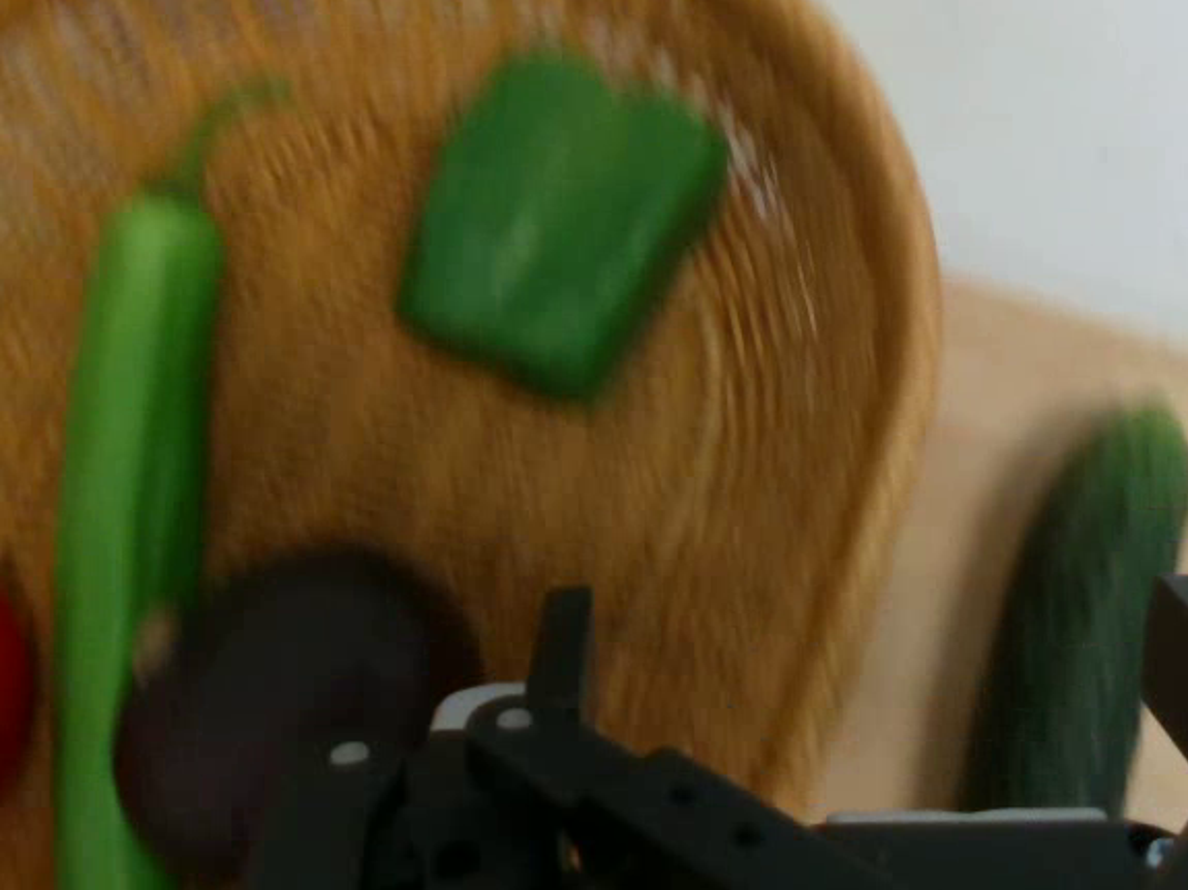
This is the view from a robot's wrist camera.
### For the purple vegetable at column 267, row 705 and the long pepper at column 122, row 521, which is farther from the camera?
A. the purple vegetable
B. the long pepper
B

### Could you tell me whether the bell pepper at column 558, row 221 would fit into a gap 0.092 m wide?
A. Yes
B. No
A

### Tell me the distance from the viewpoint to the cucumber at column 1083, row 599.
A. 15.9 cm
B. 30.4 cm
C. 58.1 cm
B

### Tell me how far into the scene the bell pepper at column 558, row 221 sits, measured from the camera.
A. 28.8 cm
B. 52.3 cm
A

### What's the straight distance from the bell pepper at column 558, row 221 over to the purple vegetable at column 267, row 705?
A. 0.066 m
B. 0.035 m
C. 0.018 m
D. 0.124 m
D

